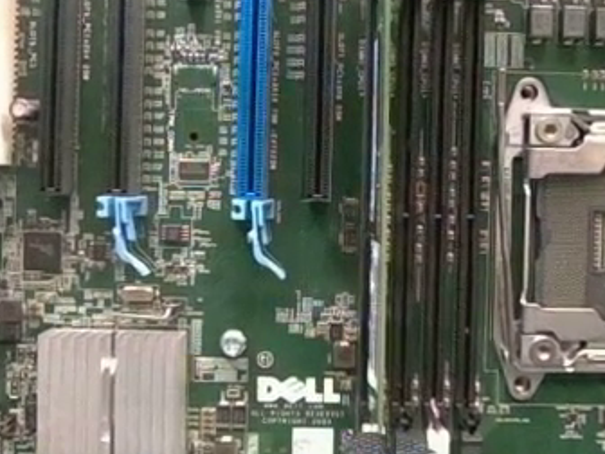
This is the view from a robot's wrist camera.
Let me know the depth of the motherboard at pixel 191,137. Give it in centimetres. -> 22.9 centimeters.
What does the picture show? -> It shows a close-up of a green Dell motherboard with expansion slots, memory slots, a silver finned heatsink and part of a CPU socket.
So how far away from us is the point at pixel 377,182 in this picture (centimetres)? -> 22.4 centimeters.
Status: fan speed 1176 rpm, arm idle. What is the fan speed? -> 1176 rpm
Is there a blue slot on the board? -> Yes, there is a bright blue slot near the top.
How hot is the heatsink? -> I can't tell its temperature from a photo.
